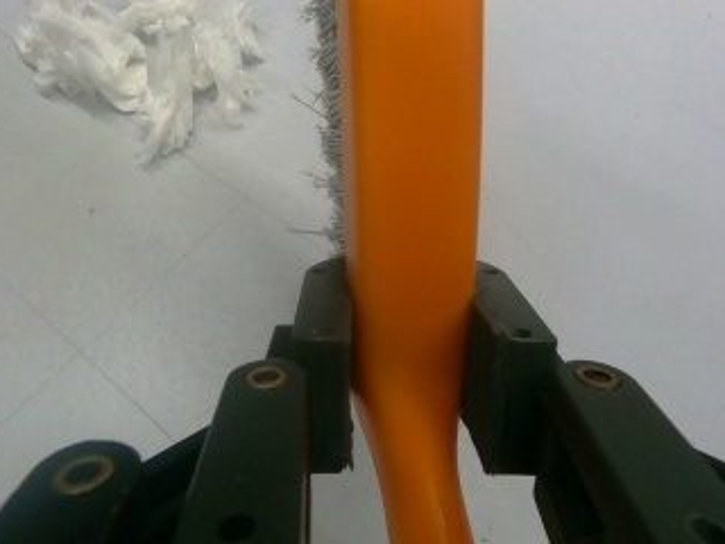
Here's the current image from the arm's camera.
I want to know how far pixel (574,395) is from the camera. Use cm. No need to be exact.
That's 7 centimetres.
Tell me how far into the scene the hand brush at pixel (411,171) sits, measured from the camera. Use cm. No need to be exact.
Roughly 8 centimetres from the viewpoint.
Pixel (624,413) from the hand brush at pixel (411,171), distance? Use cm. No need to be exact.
Estimated: 5 centimetres.
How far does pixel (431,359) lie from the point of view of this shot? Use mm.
The depth is 88 millimetres.
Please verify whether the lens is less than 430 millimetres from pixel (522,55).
Yep
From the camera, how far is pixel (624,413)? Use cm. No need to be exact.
Maybe 6 centimetres.
